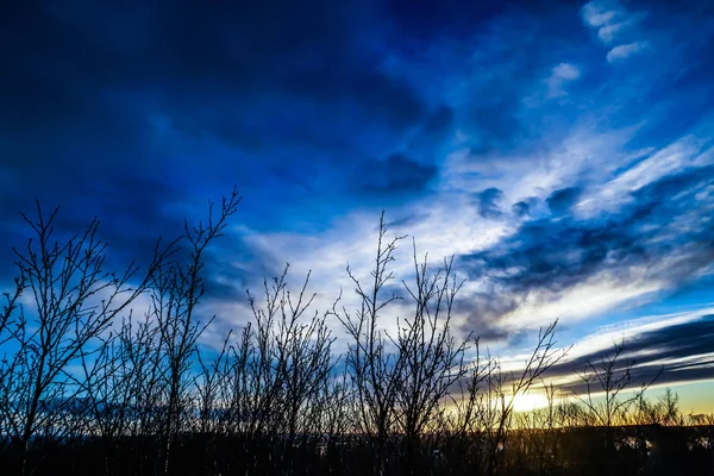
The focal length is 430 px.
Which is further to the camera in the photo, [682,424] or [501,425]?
[682,424]

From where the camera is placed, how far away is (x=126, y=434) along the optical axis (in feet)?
19.5

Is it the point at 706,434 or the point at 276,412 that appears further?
the point at 706,434

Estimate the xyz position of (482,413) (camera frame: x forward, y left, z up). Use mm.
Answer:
(5957, -1753, -2451)

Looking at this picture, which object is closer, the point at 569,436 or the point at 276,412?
the point at 276,412

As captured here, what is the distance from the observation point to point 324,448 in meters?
9.37

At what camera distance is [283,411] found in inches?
224

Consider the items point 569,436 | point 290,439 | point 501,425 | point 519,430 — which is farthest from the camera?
point 569,436

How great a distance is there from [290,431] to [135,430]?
196 centimetres

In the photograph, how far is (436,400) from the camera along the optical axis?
4.47 m

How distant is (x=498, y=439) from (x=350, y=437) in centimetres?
427

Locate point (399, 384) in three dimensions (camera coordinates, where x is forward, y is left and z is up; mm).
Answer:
(4723, -468, -1627)

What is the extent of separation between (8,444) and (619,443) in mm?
21018

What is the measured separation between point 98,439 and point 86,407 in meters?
2.04

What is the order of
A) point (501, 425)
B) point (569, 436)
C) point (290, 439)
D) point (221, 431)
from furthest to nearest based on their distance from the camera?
point (569, 436) > point (221, 431) > point (290, 439) > point (501, 425)

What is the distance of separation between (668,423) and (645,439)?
389 inches

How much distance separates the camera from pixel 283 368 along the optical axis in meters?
5.81

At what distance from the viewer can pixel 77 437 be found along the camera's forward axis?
5797 millimetres

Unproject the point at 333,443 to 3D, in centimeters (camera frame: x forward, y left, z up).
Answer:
(815, 44, -392)

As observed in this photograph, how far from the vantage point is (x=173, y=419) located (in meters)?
5.58

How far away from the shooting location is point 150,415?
5.59m

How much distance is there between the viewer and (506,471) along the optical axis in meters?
13.0

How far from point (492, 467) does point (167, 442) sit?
3653mm
